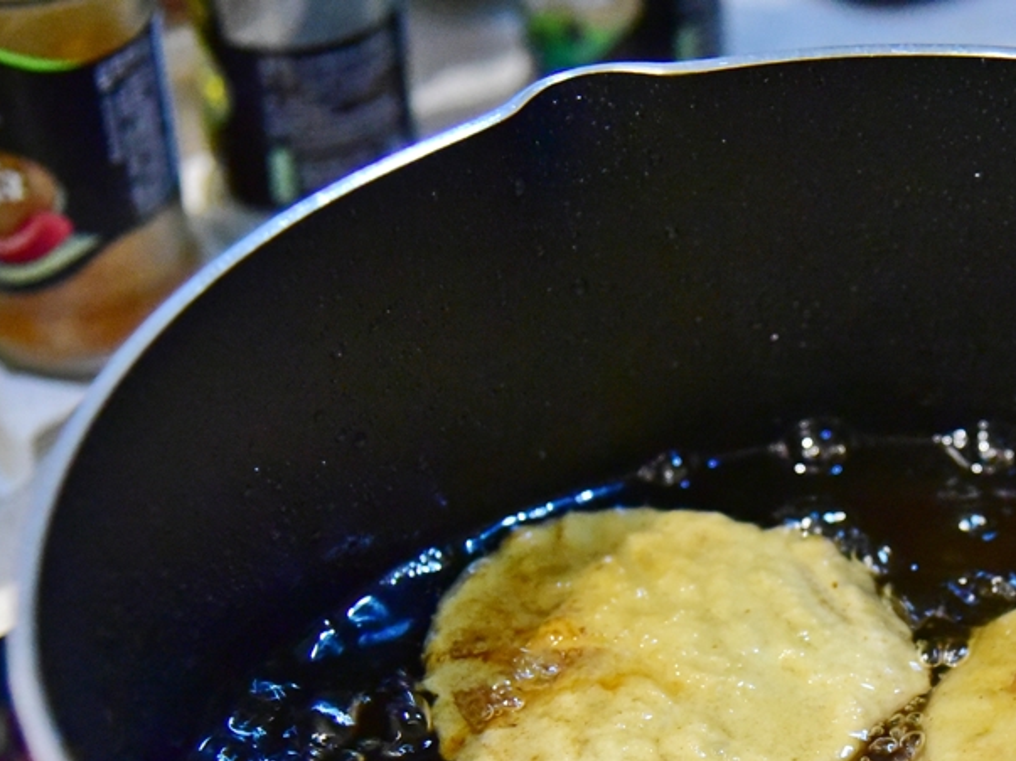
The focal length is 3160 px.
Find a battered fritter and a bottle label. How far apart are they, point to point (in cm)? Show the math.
Battered fritter: pixel (666, 674), depth: about 44.0 cm
Bottle label: pixel (307, 110), depth: about 52.9 cm
Difference across the image: about 11.7 cm
Depth difference = 52.9 - 44.0 = 8.9 cm
Distance = sqrt(difference across the image^2 + depth difference^2) = sqrt(11.7^2 + 8.9^2) = 14.7 cm
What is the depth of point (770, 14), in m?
0.61
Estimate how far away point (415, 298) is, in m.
0.44
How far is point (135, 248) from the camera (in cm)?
51.7
